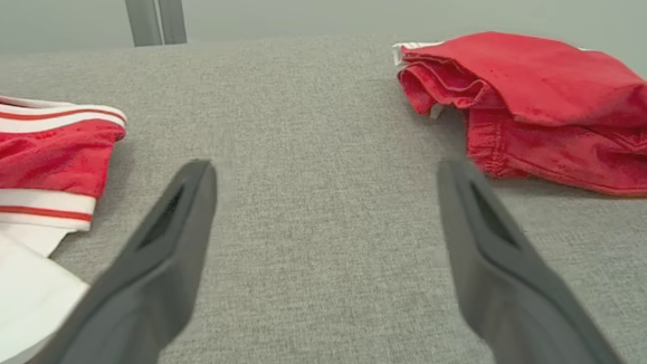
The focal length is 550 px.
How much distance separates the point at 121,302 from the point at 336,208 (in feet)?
0.681

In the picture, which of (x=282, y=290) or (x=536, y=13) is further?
(x=536, y=13)

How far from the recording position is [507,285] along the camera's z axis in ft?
0.265

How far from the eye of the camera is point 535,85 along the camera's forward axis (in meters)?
0.275

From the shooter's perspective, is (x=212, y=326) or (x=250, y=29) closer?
(x=212, y=326)

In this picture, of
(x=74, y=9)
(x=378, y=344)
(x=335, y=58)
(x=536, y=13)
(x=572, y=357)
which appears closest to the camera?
(x=572, y=357)

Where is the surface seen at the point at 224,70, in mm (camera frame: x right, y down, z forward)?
(-75, -84, 412)

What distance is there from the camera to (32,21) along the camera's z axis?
0.714 m

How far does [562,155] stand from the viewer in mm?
279

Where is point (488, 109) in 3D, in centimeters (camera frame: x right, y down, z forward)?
(8.5, -3.7, 28.5)

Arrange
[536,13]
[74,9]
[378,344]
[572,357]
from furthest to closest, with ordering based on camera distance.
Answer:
[536,13], [74,9], [378,344], [572,357]

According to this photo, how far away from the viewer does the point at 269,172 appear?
0.303 meters

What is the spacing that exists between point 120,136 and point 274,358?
0.151m

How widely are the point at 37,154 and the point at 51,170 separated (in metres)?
0.011

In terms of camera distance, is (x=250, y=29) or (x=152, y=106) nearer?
(x=152, y=106)

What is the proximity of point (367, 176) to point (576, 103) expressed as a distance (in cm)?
11.1

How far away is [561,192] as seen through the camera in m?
0.299

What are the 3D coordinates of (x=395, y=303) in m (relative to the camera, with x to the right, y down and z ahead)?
(0.030, 0.051, 0.239)

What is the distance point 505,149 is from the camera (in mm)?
283

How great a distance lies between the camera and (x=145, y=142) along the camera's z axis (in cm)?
32.3

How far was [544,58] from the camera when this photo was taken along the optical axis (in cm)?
31.3

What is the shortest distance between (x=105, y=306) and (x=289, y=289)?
169mm

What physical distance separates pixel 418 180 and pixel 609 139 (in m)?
0.098
